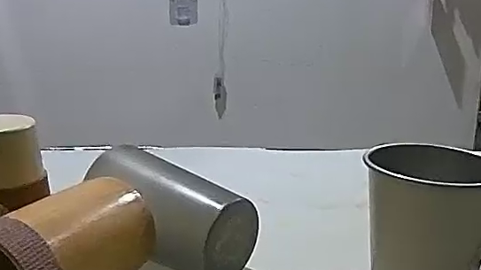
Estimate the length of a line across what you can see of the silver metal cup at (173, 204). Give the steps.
Real size: about 5.5 cm
Endpoints: (153, 247), (189, 171)
Apparent size = sqrt((189 - 153)^2 + (247 - 171)^2) = 84 px
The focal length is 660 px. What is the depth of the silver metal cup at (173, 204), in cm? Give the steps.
Distance from the camera = focal length * real size / apparent size = 660 * 5.5 / 84 = 43.2 cm
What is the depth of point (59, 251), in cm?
32.6
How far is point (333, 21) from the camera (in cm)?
128.3
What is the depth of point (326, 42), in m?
1.295
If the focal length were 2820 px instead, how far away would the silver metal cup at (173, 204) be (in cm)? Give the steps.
Distance from the camera = focal length * real size / apparent size = 2820 * 5.5 / 84 = 184.6 cm
